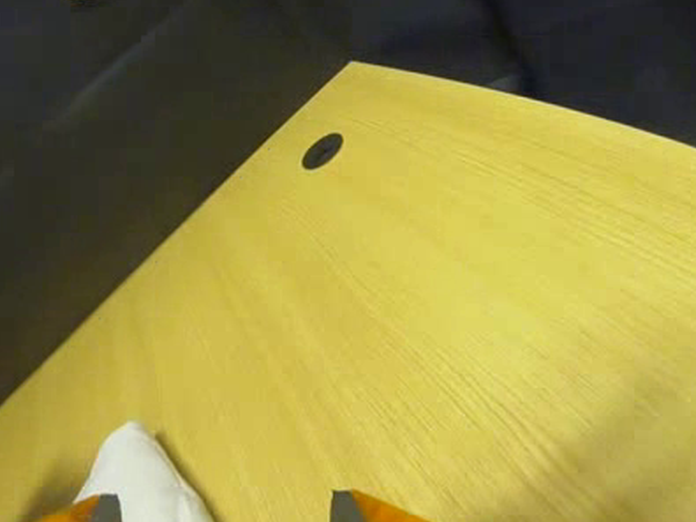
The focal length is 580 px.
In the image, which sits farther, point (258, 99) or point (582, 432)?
point (258, 99)

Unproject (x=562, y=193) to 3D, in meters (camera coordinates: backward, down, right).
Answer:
(-0.390, -0.054, 0.159)

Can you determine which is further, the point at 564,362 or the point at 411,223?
the point at 411,223

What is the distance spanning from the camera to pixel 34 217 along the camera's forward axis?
0.58 metres

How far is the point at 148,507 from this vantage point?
1.186ft

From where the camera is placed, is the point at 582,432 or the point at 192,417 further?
the point at 192,417

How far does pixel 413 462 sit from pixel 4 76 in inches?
22.00

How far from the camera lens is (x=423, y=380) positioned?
1.179 ft

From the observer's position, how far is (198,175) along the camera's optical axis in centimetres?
69.2

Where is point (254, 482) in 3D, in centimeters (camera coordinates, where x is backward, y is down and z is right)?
(-37.2, 18.0, -6.0)

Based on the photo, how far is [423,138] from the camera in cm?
53.8

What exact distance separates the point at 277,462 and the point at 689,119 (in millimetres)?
693

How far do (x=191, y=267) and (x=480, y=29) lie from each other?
50.3 centimetres

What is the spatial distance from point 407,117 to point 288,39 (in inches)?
8.53

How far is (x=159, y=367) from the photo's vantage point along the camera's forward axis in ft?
1.76

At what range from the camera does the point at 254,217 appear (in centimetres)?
62.4

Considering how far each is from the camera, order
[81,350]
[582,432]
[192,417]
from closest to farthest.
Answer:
[582,432]
[192,417]
[81,350]

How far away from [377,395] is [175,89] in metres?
0.47

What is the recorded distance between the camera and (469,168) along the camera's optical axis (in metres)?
0.47

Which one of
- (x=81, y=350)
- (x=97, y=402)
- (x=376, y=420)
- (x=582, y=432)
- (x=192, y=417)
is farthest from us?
(x=81, y=350)

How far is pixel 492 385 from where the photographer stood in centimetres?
32.7

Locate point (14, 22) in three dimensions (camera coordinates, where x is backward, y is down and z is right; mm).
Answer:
(-461, -288, -329)

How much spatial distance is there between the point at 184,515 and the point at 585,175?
0.40 m
